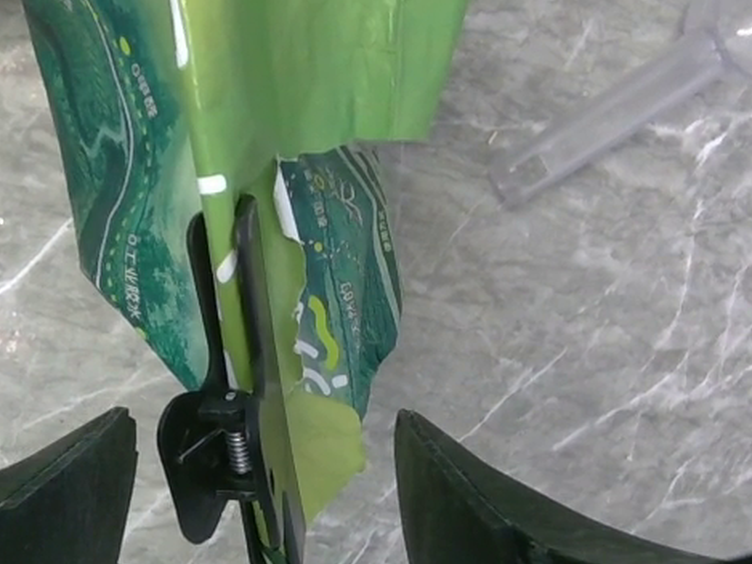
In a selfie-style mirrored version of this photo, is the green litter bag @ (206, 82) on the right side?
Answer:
yes
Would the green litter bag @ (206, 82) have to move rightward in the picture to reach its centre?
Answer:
yes
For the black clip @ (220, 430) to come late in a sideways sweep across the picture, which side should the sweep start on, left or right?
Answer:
right
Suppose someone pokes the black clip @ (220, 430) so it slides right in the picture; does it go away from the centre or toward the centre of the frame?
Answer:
toward the centre
